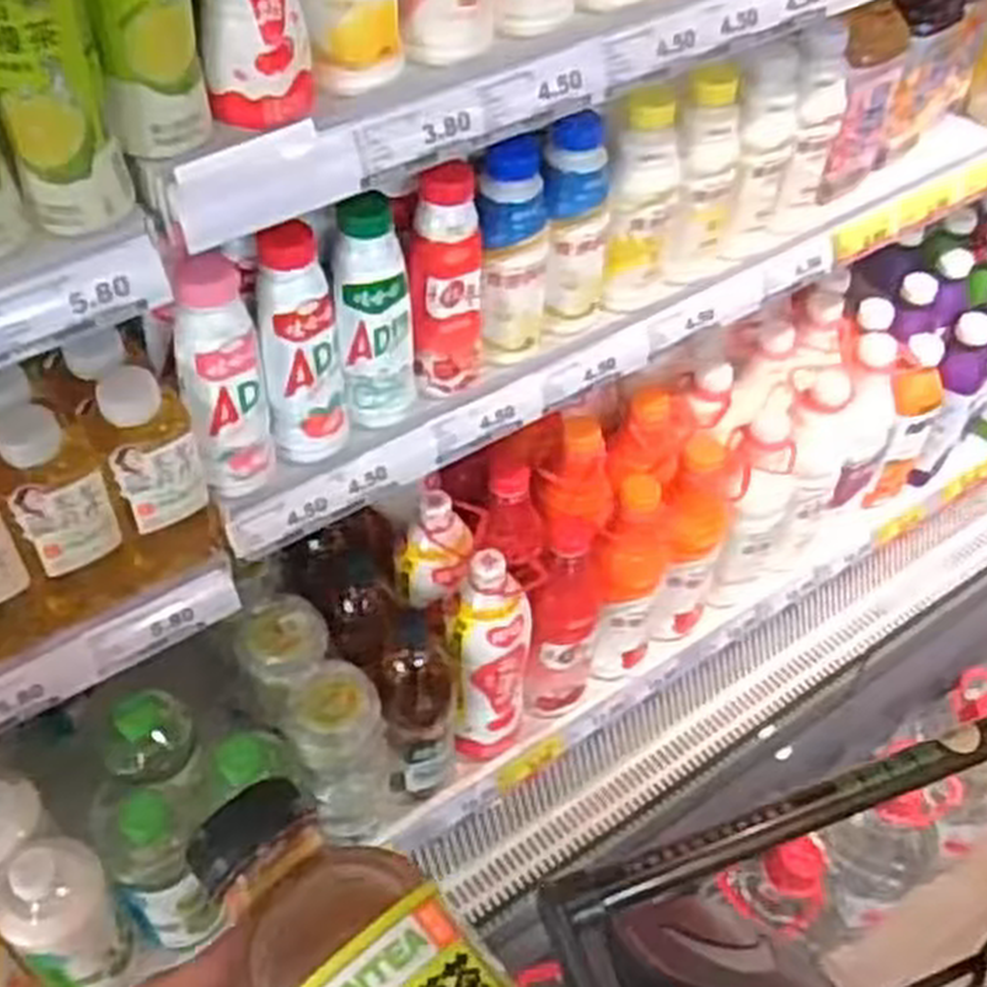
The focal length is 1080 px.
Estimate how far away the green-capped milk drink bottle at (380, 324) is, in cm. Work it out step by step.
Edges: (358, 195), (388, 425)
Actual size ≈ 17.4 cm
Size in the image = √((388 - 358)² + (425 - 195)²) = 232 px
Depth = focal length × actual size / size in the image = 1080 × 17.4 / 232 = 81.0 cm
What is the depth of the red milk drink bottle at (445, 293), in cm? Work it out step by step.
Edges: (447, 161), (447, 396)
Actual size ≈ 18.0 cm
Size in the image = 396 - 161 = 235 px
Depth = focal length × actual size / size in the image = 1080 × 18.0 / 235 = 82.7 cm
